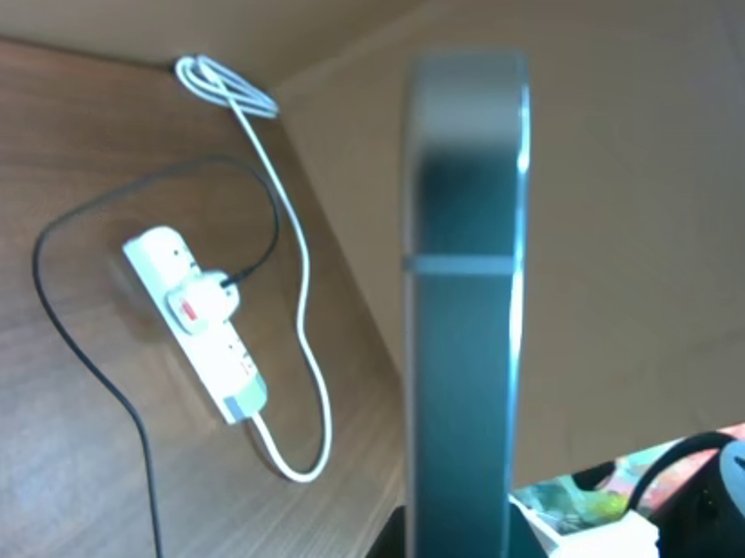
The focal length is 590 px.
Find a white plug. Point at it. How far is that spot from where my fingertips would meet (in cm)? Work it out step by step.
Where the fingertips would meet: pixel (450, 535), depth ≈ 9.5 cm
White plug: pixel (203, 301), depth ≈ 54.4 cm
Forward = object depth - fingertip depth = 54.4 - 9.5 = 44.9 cm
Right of the fingertips ≈ -23.3 cm
Down from the fingertips ≈ -5.8 cm
Total distance = √(forward² + right² + down²) = √(44.9² + (-23.3)² + (-5.8)²) = 50.9 cm
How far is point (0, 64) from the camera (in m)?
0.493
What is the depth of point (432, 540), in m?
0.060
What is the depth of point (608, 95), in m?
0.827
